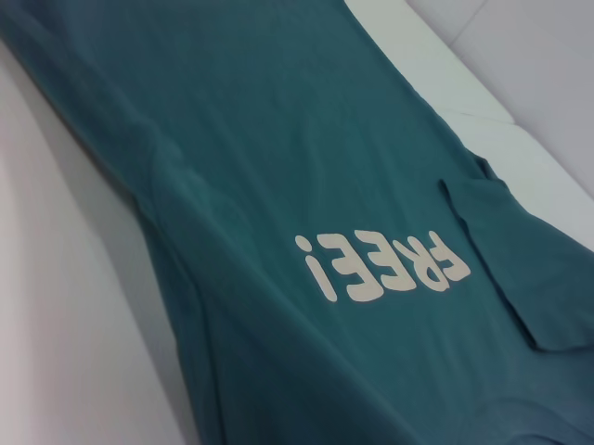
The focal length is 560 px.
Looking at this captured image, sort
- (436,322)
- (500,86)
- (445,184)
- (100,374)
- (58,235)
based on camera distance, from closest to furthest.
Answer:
(100,374) < (58,235) < (436,322) < (445,184) < (500,86)

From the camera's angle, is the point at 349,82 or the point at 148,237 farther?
the point at 349,82

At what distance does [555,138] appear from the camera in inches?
33.91

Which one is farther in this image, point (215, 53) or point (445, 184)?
point (445, 184)

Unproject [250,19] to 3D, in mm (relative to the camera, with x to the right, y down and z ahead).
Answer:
(-41, -208, 569)

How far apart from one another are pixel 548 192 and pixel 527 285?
0.275 metres

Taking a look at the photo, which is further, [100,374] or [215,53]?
[215,53]

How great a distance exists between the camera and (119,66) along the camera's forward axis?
15.15 inches

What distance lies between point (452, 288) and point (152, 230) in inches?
9.21

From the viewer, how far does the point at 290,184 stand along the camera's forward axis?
401 mm

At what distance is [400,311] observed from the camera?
36.8 centimetres

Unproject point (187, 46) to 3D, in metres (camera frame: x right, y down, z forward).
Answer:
(-0.084, -0.145, 0.458)

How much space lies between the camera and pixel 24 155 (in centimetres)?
28.9

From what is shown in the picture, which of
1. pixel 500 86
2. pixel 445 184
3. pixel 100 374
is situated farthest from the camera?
pixel 500 86

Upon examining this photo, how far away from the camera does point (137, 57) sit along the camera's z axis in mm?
405

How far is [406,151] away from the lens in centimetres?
55.3

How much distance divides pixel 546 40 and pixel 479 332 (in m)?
0.637

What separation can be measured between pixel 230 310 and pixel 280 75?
31.2cm

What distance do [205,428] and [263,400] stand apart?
27 mm

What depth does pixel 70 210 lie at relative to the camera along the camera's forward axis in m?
0.280

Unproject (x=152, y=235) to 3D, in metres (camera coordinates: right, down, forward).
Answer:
(-0.072, 0.005, 0.296)

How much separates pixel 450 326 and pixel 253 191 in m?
0.162

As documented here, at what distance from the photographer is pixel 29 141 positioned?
29.7 centimetres
